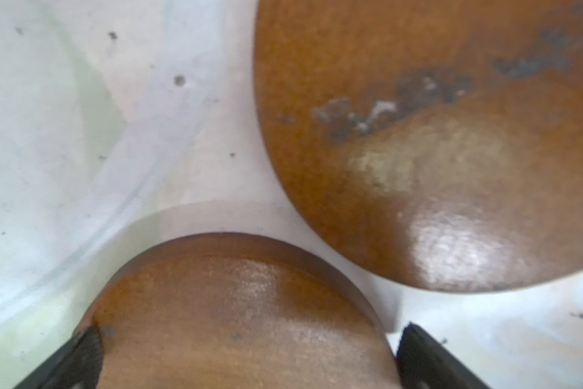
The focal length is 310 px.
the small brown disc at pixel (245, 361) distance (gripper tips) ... 0.5 cm
